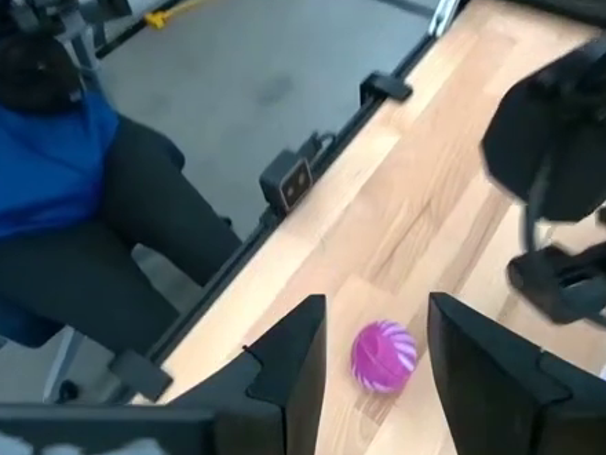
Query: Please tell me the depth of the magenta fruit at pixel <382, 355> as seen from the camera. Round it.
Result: Around 33 cm
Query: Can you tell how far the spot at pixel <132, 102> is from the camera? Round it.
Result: Around 185 cm
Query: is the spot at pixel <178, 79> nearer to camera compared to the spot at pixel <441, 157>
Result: No
